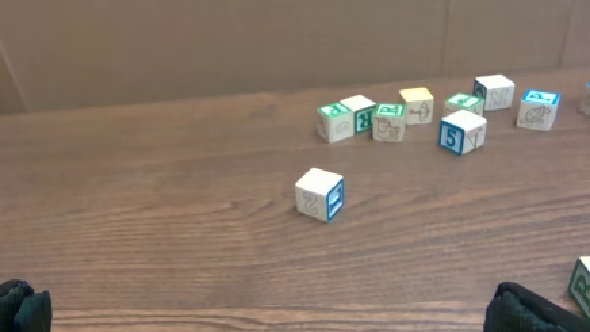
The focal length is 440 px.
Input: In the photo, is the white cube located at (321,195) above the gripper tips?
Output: Yes.
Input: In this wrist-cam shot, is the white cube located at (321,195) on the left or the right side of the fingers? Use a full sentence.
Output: Relative to the end effector, the white cube located at (321,195) falls on the right.
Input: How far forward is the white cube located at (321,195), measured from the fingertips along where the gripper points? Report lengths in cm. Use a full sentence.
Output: Only counting the approach direction, the white cube located at (321,195) is forward of the fingertip plane by 23.1 cm.
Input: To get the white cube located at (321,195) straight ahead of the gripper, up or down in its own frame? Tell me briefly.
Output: Shift down.
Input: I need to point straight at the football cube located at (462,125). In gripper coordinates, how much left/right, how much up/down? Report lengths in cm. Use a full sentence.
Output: It's 19.7 cm right and 8.7 cm down in the gripper's frame.
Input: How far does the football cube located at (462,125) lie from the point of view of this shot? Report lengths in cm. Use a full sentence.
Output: The estimated depth of the football cube located at (462,125) from the camera is 41.1 cm.
